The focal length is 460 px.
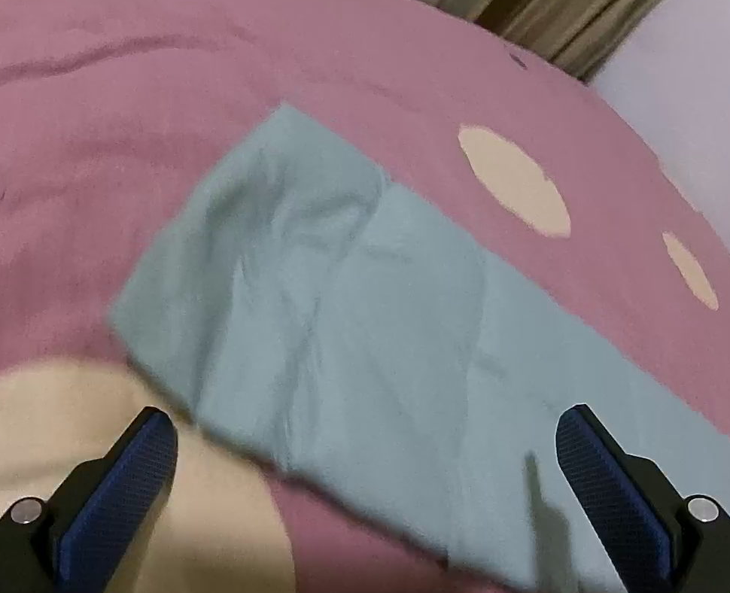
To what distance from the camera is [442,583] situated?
0.360 feet

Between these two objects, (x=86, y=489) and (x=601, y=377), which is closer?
(x=86, y=489)

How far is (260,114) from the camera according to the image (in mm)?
196

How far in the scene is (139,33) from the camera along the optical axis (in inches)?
7.35

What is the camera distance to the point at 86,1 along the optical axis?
7.18 inches

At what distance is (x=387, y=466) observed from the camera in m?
0.121

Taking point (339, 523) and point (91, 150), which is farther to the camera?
point (91, 150)

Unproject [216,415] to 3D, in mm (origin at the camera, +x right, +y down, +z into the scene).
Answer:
(-37, 30, 110)

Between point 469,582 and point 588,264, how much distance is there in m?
0.227

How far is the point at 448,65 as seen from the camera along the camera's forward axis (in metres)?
0.375

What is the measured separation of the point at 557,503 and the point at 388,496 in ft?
0.200

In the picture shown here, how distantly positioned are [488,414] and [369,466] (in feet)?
0.154

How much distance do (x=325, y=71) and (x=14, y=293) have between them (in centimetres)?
21.5

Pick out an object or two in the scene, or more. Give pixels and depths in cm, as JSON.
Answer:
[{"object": "sheet", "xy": [66, 136], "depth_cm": 13.3}, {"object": "garment", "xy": [367, 287], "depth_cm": 15.6}]

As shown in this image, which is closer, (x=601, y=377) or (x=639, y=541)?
(x=639, y=541)

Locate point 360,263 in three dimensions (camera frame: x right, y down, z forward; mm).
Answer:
(-1, -12, 161)

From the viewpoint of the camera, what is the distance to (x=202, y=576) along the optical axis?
0.087 m

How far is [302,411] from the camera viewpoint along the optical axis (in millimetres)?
121
